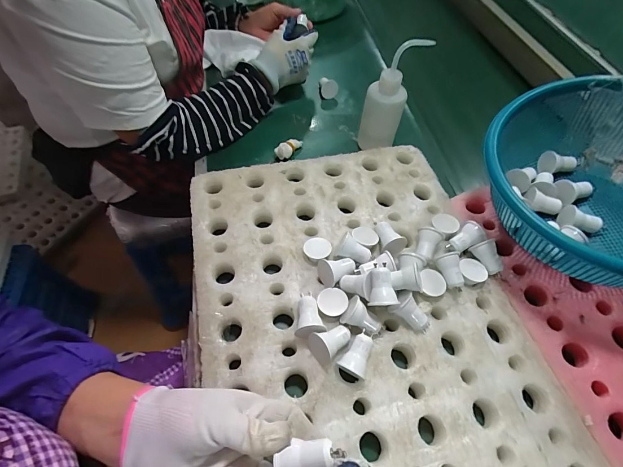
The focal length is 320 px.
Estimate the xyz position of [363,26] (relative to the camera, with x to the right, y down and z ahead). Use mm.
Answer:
(128, -514, 803)

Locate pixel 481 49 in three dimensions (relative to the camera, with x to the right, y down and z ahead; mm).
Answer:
(572, -619, 1086)

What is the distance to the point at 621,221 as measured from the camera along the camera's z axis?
42.5cm

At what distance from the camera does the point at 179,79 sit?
537mm

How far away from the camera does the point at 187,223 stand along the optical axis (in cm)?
74.0

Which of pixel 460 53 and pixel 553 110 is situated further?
pixel 460 53

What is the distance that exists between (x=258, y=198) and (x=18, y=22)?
0.324m

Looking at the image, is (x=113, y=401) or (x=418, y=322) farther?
(x=418, y=322)

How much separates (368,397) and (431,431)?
0.086 metres

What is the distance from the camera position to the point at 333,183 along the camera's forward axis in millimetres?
485

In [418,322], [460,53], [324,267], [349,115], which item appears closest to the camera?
[418,322]

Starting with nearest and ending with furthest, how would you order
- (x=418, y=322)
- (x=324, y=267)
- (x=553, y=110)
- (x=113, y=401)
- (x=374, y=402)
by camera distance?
(x=113, y=401) < (x=374, y=402) < (x=418, y=322) < (x=324, y=267) < (x=553, y=110)

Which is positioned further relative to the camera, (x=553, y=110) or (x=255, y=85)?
(x=255, y=85)

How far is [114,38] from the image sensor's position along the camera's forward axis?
0.381 metres

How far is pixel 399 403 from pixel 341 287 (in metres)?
0.134

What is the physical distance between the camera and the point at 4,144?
128.9 centimetres

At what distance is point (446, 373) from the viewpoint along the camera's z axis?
0.347m

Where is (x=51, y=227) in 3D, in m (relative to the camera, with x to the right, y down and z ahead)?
(-0.998, -0.023, 1.241)

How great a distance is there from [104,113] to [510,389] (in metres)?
0.596

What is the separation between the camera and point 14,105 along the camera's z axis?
4.710 ft

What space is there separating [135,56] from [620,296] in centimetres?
66.3

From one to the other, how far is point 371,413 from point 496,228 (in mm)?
297

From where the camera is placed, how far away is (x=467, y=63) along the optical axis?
115.2 cm
